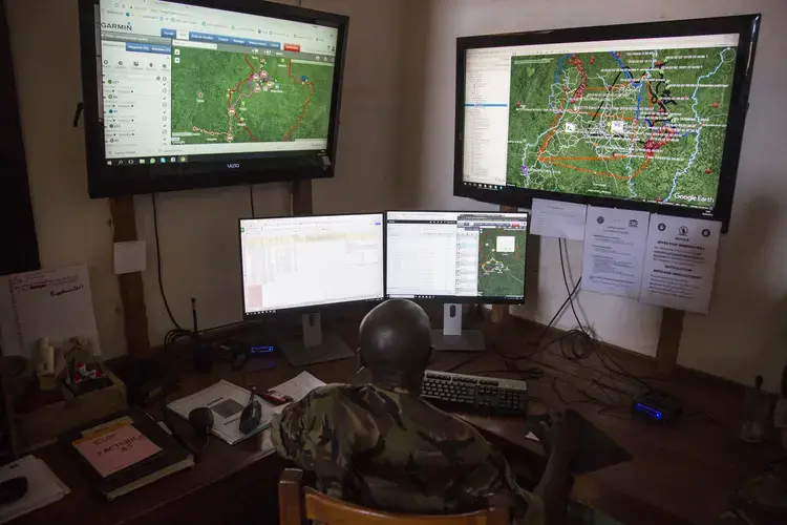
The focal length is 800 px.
In this picture, how far from the camera is the printed document on wall at <680, 263>?
Answer: 2.57 meters
Next: overall length of the book at <139, 467>.
Answer: 0.37 meters
is the printed document on wall at <680, 263> over 0.36 meters wide
Answer: No
Not the length, the width: how wide is the desktop computer monitor at <311, 272>?
Answer: 0.52 meters
Estimate how far from the lens the computer keyboard is.
Answer: 2.49 meters
What does the book at <139, 467> measure across?
Answer: 0.23 meters
